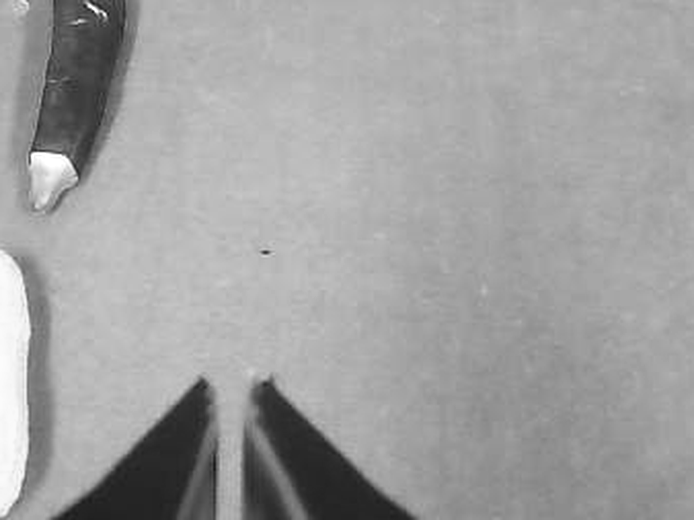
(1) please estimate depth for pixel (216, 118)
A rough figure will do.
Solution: Approximately 54 centimetres.
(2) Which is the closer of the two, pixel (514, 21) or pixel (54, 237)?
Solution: Pixel (54, 237).
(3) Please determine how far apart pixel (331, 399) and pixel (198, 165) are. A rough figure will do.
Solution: Approximately 16 centimetres.
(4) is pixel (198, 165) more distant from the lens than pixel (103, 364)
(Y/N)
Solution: Y.
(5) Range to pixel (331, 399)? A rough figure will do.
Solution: Approximately 48 centimetres.
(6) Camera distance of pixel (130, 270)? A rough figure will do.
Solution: Approximately 48 centimetres.
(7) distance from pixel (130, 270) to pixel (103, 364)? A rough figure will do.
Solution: Approximately 6 centimetres.
